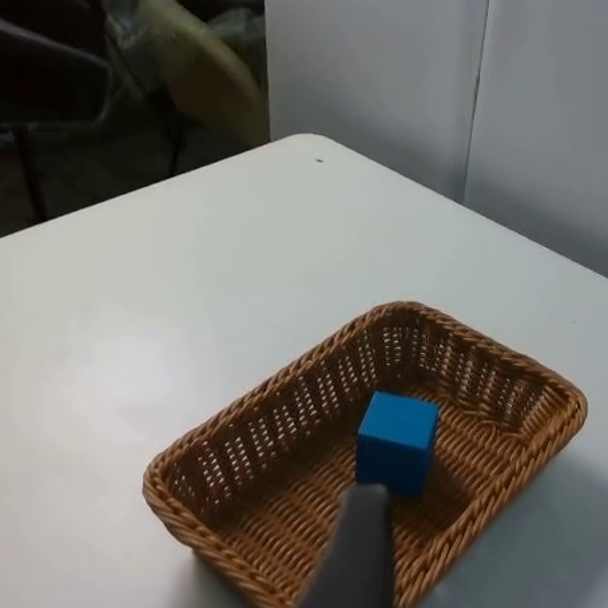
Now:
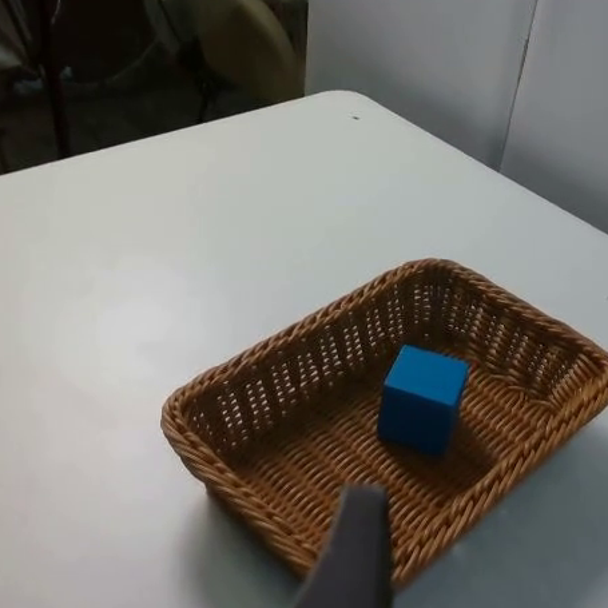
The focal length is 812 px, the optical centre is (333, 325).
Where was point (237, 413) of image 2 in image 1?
[218, 472]
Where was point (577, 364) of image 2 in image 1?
[544, 396]
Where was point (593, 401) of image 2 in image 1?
[560, 433]
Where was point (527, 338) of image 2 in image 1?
[494, 373]
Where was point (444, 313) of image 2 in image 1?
[414, 353]
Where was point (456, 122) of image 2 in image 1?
[417, 157]
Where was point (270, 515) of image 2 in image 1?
[253, 575]
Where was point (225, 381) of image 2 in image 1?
[204, 442]
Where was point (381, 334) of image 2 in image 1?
[354, 379]
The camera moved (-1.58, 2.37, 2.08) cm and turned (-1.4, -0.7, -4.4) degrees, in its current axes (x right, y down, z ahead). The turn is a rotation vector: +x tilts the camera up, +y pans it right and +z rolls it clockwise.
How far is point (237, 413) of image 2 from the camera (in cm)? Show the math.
Same point in image 1: (218, 472)
Lens distortion: small
Corrected for the turn = (218, 472) rotated by (1.4, 0.7, 4.4) degrees = (218, 443)
Disparity in y = 443 - 413 = 30 px
Pixels from centre = 443 - 325 = 118 px
Depth = (focal length · move down - pixels from centre · move ahead) / disparity = (812 · 2.37 - 118 · 2.08) / 30 = (1924.44 - 245.44) / 30 = 1679 / 30 = 56.0 cm
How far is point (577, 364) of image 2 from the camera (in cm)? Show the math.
Same point in image 1: (544, 396)
Lens distortion: small
Corrected for the turn = (544, 396) rotated by (1.4, 0.7, 4.4) degrees = (549, 393)
Disparity in y = 393 - 364 = 29 px
Pixels from centre = 393 - 325 = 68 px
Depth = (focal length · move down - pixels from centre · move ahead) / disparity = (812 · 2.37 - 68 · 2.08) / 29 = (1924.44 - 141.44) / 29 = 1783 / 29 = 61.5 cm
